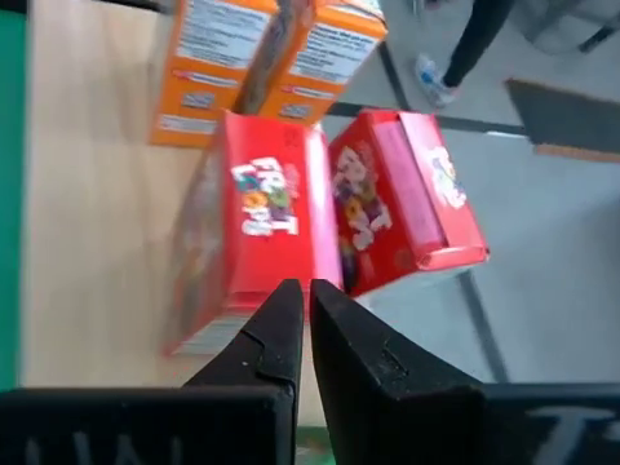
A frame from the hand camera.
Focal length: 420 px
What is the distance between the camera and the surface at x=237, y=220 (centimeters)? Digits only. 13.3
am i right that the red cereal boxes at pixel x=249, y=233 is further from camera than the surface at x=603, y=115 no
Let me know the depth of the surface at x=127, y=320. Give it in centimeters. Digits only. 21.6
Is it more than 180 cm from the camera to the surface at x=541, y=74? yes
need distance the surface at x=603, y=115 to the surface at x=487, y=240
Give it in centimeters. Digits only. 155.4
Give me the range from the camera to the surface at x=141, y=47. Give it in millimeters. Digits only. 286
